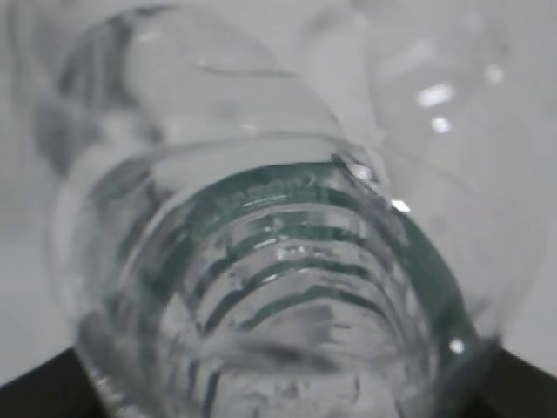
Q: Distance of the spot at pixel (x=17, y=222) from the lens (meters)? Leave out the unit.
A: 0.21
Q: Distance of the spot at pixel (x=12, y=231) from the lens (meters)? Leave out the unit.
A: 0.21
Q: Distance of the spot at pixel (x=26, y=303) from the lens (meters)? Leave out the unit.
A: 0.21
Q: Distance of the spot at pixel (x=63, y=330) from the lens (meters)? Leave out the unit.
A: 0.21
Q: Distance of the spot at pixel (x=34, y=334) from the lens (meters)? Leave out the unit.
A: 0.20
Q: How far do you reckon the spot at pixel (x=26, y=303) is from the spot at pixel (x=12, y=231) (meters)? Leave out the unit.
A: 0.04
